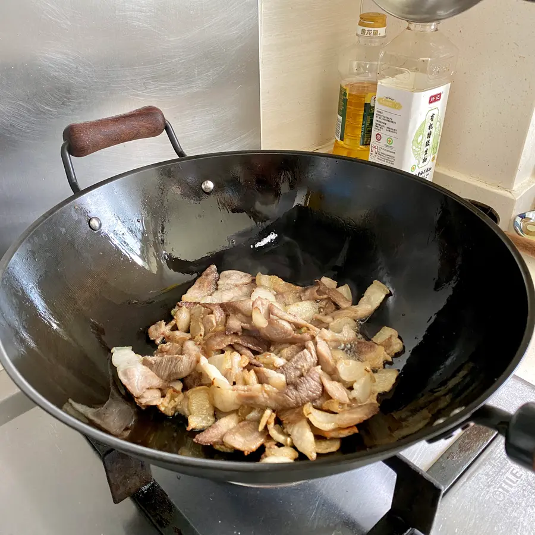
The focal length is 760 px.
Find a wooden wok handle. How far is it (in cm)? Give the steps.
Pixel: (113, 131)
Edge pixels: (64, 140), (164, 117)
Span in the image = √((164 - 64)² + (140 - 117)²) = 103 px
Physical span ≈ 8.9 cm
Distance from the camera = focal length × physical span / span in the image = 760 × 8.9 / 103 = 65.7 cm
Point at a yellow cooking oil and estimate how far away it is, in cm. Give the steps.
Pixel: (358, 87)
Edge pixels: (349, 155), (370, 12)
Span in the image = √((370 - 349)² + (155 - 12)²) = 145 px
Physical span ≈ 16.5 cm
Distance from the camera = focal length × physical span / span in the image = 760 × 16.5 / 145 = 86.5 cm
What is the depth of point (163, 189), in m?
0.734
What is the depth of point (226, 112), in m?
0.815
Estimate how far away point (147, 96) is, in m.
0.744
